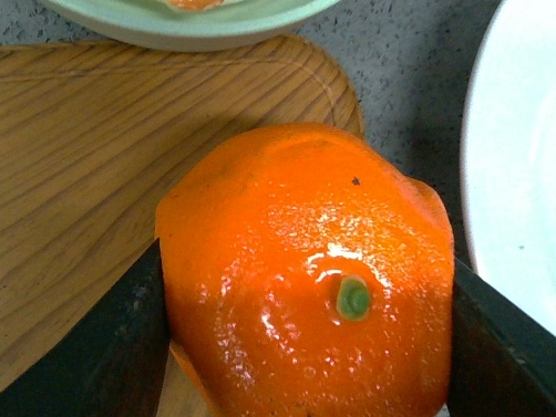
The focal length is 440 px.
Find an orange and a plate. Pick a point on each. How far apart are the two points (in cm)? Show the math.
Orange: at (308, 260), depth: about 7.7 cm
Plate: at (534, 133), depth: about 14.9 cm
Gap across the image: about 9.1 cm
Depth gap = 14.9 - 7.7 = 7.2 cm
Total distance = sqrt(gap across the image^2 + depth gap^2) = sqrt(9.1^2 + 7.2^2) = 11.6 cm
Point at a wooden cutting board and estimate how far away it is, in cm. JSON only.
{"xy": [42, 153], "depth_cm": 12.9}
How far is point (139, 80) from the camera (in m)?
0.14
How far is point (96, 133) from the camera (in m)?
0.13
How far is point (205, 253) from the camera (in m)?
0.08
